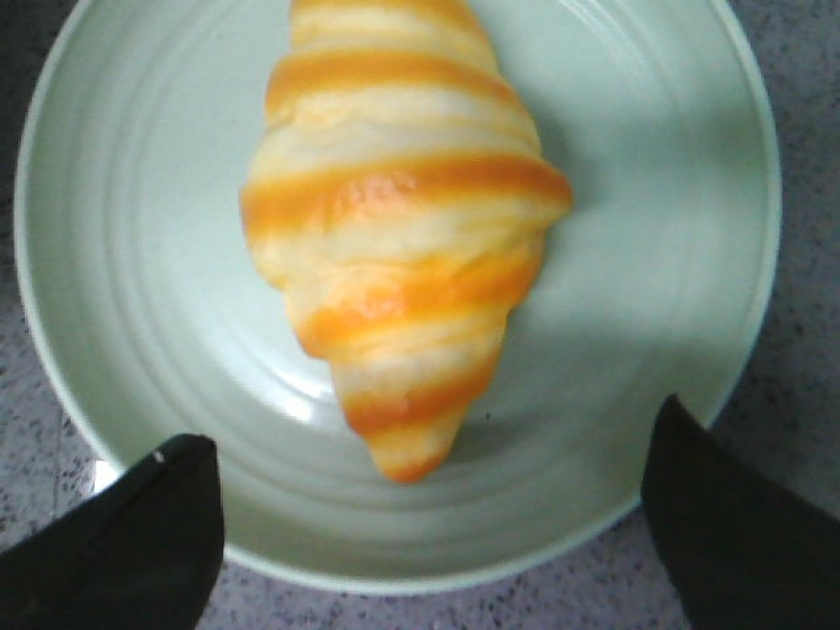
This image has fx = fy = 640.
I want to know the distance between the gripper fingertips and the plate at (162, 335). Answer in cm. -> roughly 11.0 cm
